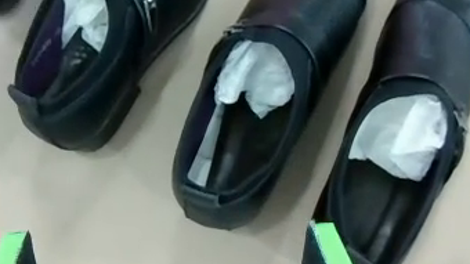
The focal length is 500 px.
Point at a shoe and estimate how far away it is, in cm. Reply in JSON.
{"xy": [270, 65], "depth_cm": 32.0}
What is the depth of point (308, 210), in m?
0.36
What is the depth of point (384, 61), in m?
0.31
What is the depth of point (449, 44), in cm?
30.6
